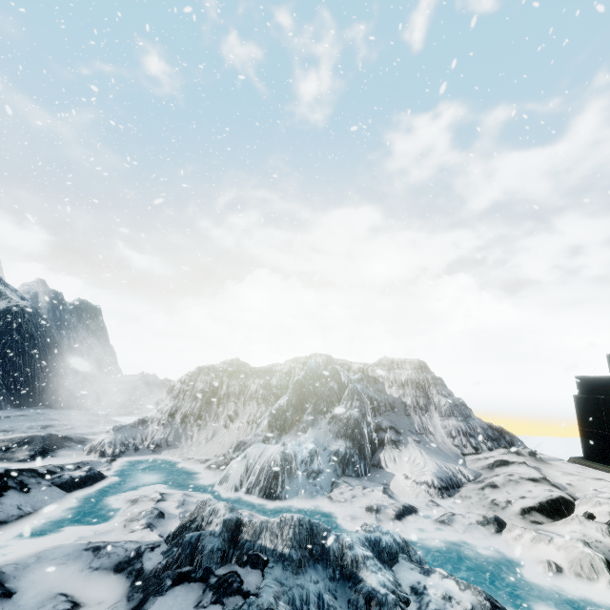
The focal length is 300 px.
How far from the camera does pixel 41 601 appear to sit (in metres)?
5.18

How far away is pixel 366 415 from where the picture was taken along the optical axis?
1570 centimetres

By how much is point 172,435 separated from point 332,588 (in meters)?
13.8

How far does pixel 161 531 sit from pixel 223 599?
3.81 m

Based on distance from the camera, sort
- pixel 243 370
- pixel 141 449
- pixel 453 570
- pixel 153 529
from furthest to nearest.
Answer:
pixel 243 370 → pixel 141 449 → pixel 153 529 → pixel 453 570

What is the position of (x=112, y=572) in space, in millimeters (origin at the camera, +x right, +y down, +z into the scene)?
(-3810, 5304, 6051)

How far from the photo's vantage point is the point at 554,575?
22.0 ft

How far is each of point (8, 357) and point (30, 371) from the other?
6.87ft

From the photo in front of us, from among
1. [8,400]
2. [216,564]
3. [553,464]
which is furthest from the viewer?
[8,400]

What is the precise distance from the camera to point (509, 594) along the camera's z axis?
6445 millimetres

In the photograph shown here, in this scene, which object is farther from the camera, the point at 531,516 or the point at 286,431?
the point at 286,431

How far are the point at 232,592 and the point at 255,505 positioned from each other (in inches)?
218

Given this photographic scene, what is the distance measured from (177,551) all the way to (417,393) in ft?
49.6

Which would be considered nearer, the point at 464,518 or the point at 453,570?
the point at 453,570

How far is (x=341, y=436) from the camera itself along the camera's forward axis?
1448 centimetres

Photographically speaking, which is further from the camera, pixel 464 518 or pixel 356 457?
pixel 356 457

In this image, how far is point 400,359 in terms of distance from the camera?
804 inches

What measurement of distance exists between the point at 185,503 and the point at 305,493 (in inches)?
154

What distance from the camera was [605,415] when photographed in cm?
1289

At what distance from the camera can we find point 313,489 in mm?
10969

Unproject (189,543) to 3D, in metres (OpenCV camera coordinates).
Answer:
(-2.25, 4.63, 5.91)

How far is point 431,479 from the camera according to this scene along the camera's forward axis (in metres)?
11.4

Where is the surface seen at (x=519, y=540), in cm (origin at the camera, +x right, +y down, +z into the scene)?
(554, 608, 786)
